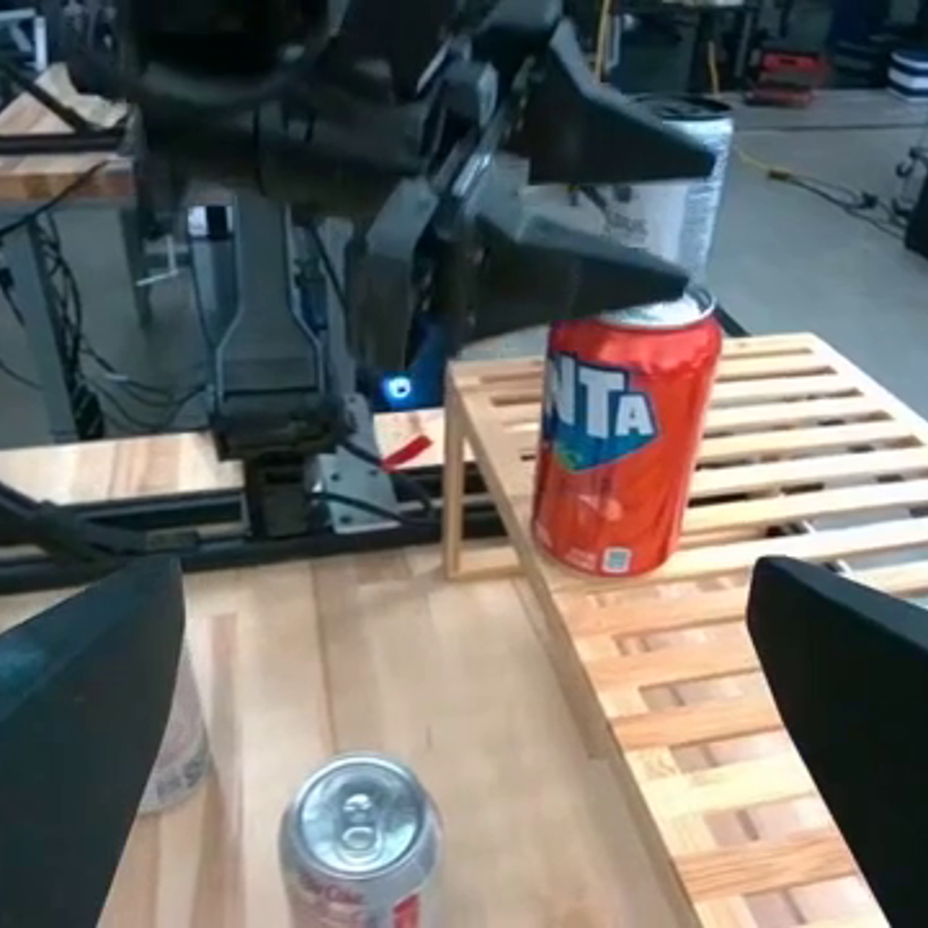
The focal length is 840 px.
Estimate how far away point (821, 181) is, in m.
3.949
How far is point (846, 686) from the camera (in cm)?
8.8
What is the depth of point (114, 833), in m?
0.086
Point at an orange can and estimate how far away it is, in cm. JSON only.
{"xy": [622, 436], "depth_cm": 32.5}
